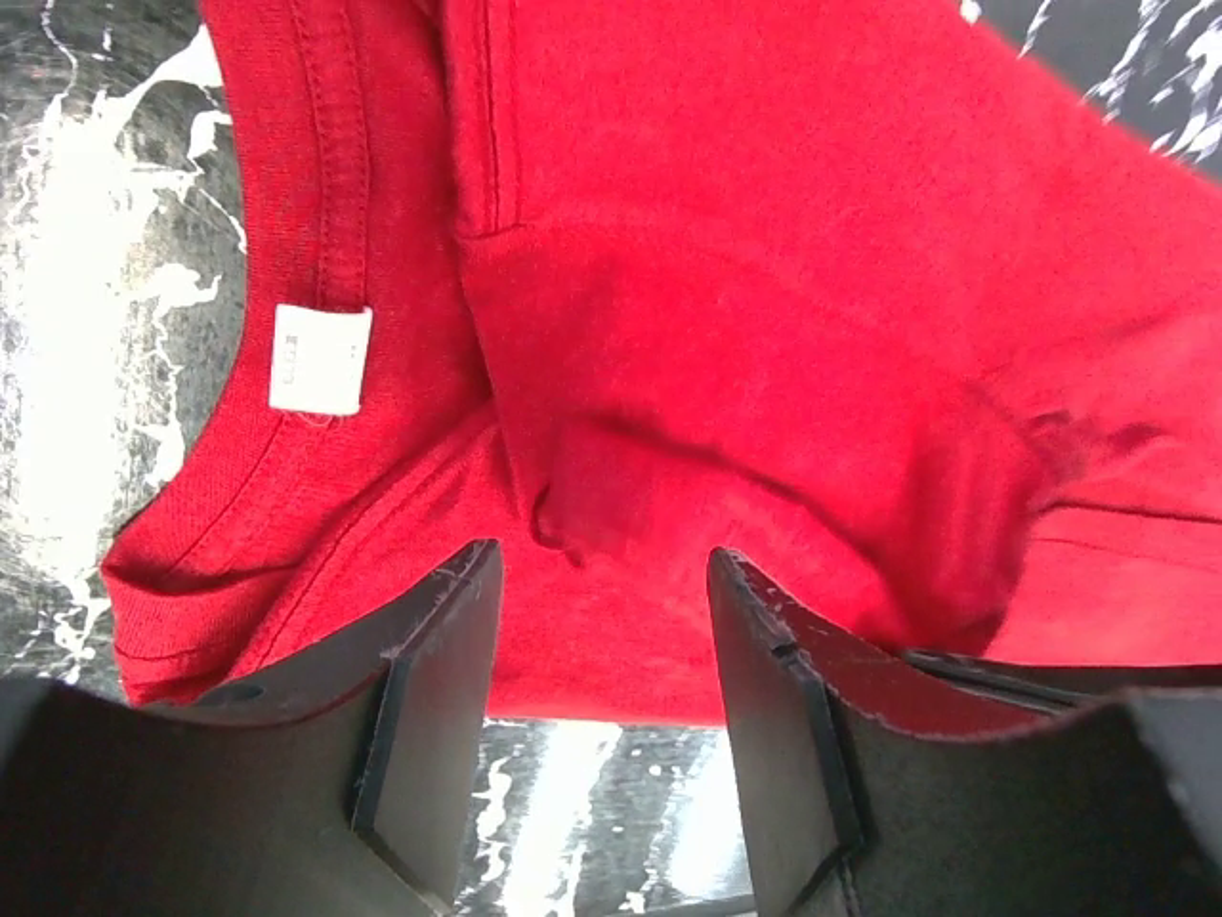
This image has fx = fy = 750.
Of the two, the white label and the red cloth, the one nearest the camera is the white label.
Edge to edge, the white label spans 1.9 cm.
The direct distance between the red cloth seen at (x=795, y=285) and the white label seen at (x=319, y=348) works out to 13.2 cm.
